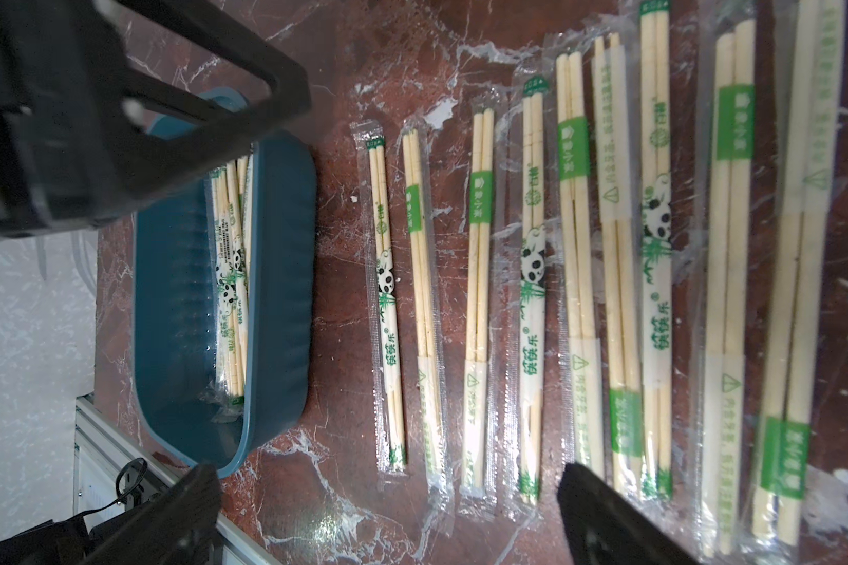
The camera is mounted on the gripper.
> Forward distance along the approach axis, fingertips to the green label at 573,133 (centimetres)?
11.5
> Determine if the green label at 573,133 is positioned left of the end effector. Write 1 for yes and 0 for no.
0
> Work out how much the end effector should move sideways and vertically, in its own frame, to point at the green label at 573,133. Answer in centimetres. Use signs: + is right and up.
[8.8, 7.2]
